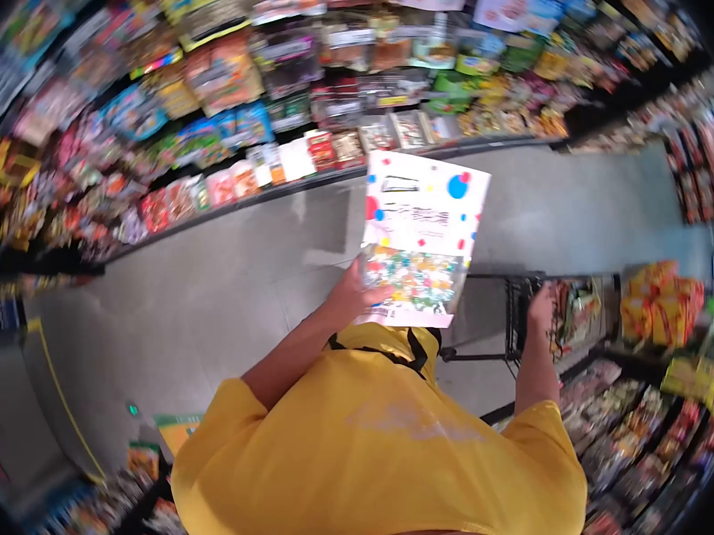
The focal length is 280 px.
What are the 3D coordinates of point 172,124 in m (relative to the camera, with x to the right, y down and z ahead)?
(-0.712, -0.558, 0.784)

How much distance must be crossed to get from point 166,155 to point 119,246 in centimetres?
80.4

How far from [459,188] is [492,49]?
753 mm

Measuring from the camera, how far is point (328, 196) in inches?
54.13

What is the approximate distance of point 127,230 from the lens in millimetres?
1124

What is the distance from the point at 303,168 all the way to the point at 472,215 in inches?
39.98

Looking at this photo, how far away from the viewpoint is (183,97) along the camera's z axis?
0.562 meters

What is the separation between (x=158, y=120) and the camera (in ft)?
2.019

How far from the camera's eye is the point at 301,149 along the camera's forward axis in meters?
1.168

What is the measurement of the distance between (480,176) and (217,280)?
141.1 centimetres

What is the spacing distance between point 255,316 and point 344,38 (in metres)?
1.346

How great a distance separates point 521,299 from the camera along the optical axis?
2.941ft

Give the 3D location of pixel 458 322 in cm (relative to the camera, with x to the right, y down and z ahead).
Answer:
(56.6, 30.9, 143.6)

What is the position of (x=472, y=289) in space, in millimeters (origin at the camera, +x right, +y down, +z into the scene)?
(622, 119, 1392)

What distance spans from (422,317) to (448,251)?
10.9 centimetres

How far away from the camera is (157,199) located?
1.120 meters

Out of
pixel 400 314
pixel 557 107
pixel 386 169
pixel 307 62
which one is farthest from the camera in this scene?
pixel 557 107

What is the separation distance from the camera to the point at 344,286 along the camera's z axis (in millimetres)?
388

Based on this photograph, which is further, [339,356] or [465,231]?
[339,356]

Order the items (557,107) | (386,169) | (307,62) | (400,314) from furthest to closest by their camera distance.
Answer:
(557,107) > (307,62) > (400,314) > (386,169)

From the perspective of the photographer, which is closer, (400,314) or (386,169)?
(386,169)

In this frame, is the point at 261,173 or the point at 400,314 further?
the point at 261,173

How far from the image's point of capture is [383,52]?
1.965 feet
